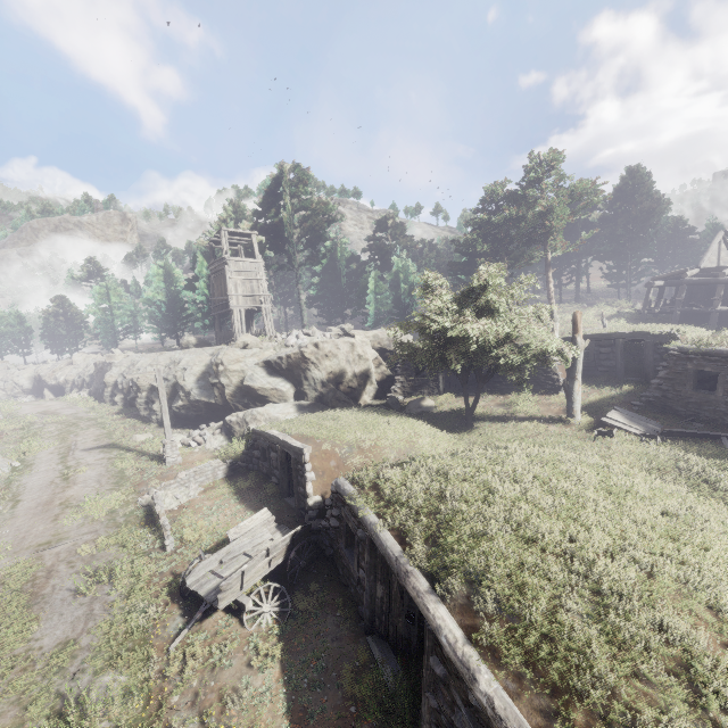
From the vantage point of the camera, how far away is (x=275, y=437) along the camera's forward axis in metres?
14.1

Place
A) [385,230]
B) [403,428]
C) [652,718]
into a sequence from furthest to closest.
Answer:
[385,230]
[403,428]
[652,718]

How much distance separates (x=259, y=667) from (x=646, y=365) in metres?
20.3

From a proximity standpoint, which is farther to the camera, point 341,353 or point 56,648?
point 341,353

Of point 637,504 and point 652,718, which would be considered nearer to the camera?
point 652,718

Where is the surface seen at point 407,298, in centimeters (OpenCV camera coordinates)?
(472, -705, 3922)

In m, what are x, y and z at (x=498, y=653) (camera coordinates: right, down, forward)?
(1.81, 3.89, 4.89)

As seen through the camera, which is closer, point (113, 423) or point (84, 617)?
point (84, 617)

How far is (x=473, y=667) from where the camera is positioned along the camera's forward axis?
4.82 meters

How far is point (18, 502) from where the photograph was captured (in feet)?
48.8

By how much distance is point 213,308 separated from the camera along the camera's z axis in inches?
1186

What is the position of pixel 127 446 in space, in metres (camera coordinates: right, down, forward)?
(-13.55, 4.73, 20.89)

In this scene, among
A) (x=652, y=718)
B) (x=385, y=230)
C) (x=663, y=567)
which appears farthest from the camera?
(x=385, y=230)

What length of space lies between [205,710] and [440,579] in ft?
17.5

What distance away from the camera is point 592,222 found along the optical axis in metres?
45.0

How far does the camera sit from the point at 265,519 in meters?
11.6

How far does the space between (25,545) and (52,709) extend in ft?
23.7

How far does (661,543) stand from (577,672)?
3038 millimetres

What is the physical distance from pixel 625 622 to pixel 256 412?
17970 mm

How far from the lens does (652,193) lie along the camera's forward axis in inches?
1601

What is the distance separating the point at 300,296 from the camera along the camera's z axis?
115 feet

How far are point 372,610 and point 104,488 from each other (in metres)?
13.6

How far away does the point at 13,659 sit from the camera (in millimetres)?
8180
